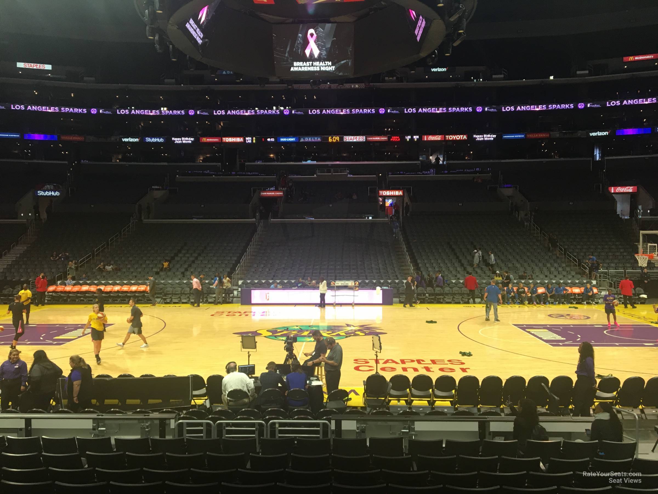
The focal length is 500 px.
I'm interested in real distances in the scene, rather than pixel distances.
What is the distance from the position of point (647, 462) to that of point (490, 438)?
182cm

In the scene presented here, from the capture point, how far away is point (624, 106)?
36656 mm

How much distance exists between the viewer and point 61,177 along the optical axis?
1545 inches

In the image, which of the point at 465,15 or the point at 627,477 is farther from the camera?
the point at 465,15

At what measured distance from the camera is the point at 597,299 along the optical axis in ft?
79.1

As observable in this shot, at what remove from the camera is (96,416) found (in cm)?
648

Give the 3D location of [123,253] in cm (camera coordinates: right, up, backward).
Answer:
(-1223, -37, -2966)

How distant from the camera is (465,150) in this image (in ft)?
145

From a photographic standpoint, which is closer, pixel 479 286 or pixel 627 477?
pixel 627 477

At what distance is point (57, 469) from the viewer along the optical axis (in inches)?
213

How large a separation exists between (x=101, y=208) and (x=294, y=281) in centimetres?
1914

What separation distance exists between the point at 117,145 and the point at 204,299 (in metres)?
25.2

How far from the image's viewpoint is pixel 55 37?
3831cm

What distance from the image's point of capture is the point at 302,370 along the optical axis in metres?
9.23

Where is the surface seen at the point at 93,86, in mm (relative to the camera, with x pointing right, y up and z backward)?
(-18416, 12596, -38969)

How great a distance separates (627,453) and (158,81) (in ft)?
145

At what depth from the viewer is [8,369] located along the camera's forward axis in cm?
843

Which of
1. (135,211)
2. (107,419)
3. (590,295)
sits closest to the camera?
(107,419)

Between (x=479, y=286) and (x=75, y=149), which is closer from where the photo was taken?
(x=479, y=286)

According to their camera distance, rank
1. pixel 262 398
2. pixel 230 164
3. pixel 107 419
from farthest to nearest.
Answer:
pixel 230 164 → pixel 262 398 → pixel 107 419

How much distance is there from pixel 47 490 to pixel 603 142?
148 ft

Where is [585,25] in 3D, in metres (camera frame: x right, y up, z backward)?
(19.30, 16.68, -37.44)

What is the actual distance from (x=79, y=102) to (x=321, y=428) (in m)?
42.4
